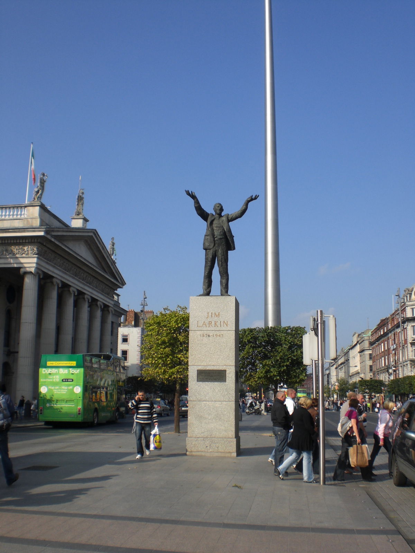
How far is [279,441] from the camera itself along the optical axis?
11.6m

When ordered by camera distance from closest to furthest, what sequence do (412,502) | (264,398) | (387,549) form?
(387,549) < (412,502) < (264,398)

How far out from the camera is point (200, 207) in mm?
15484

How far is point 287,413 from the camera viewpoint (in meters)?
11.7

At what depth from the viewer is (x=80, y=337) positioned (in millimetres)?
52750

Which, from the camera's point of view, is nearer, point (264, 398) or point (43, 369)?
point (43, 369)

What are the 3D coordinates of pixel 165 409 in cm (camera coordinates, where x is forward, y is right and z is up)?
(5394, -423, -1335)

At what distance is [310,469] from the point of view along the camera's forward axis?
35.4ft

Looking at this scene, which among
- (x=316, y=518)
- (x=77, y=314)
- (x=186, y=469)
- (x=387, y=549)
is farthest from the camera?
(x=77, y=314)

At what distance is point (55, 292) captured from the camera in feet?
152

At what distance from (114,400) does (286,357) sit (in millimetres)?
12302

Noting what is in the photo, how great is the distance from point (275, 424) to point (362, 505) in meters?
2.98

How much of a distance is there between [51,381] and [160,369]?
6.05 meters

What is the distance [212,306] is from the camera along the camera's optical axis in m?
14.6

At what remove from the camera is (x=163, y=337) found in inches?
1101

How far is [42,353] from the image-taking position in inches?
1761

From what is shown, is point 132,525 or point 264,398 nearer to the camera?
point 132,525

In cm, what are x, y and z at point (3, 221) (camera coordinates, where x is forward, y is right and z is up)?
(4331, -1648, 449)

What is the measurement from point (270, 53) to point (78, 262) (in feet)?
98.7

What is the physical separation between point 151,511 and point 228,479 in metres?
2.98

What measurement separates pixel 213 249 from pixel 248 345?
1918 centimetres

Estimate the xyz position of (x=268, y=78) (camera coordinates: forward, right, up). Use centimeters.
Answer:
(5706, 646, 2113)

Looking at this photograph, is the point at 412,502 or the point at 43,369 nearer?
the point at 412,502
